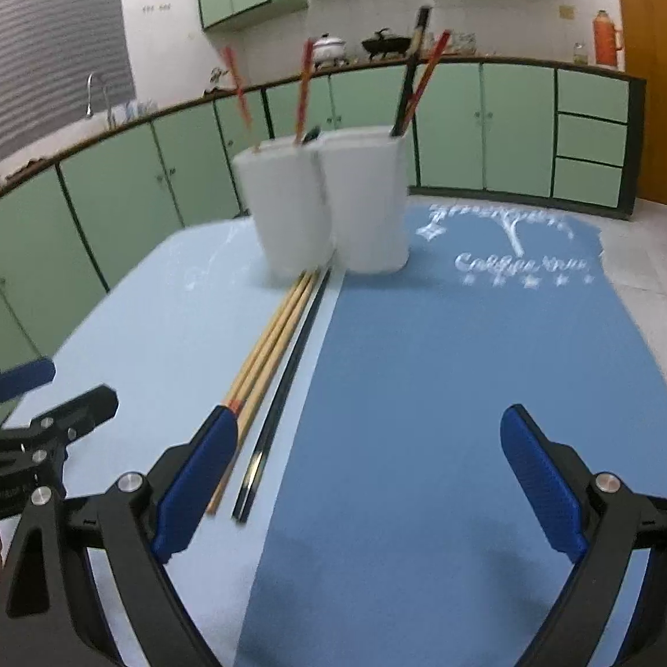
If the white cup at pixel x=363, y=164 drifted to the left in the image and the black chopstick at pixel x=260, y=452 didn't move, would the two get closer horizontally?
yes
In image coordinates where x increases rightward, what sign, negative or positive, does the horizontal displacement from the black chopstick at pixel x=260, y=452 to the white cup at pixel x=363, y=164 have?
positive
